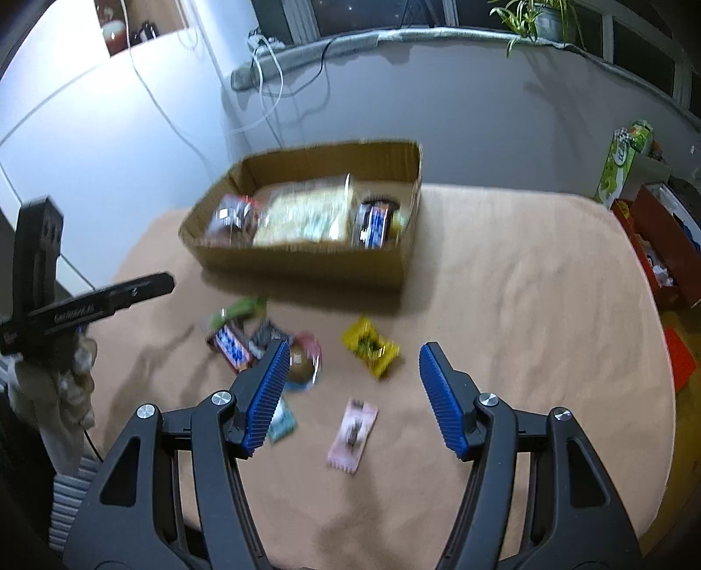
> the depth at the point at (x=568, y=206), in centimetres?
25.0cm
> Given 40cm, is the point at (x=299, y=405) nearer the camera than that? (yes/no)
Yes
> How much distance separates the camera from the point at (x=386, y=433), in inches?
6.4in
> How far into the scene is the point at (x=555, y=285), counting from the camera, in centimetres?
19.9cm
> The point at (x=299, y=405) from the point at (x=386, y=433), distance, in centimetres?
6.9cm
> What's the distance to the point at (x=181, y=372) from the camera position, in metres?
0.221m
